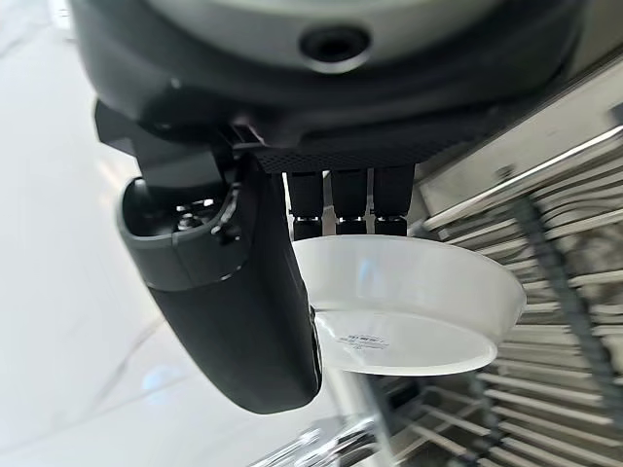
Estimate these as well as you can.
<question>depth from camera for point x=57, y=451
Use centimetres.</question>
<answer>About 34.0 cm.</answer>
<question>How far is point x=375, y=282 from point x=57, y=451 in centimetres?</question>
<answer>About 45.1 cm.</answer>
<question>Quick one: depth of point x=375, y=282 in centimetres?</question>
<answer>About 12.7 cm.</answer>
